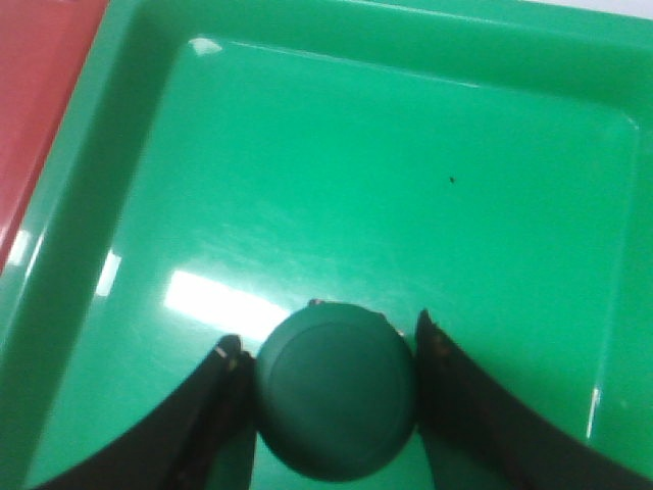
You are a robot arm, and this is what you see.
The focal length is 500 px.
Q: So how far away from us is the spot at pixel x=484, y=332 in this picture?
A: 0.207 m
Q: Please report the distance between the lens and the spot at pixel x=119, y=475.
A: 0.064 m
Q: Need the farther of the spot at pixel x=571, y=210 and the spot at pixel x=231, y=457 from the camera.
A: the spot at pixel x=571, y=210
Q: How far does the camera sit from the spot at pixel x=224, y=28?
A: 0.244 m
Q: Which object, the spot at pixel x=162, y=375 or the spot at pixel x=87, y=475, has more distance to the camera?
A: the spot at pixel x=162, y=375
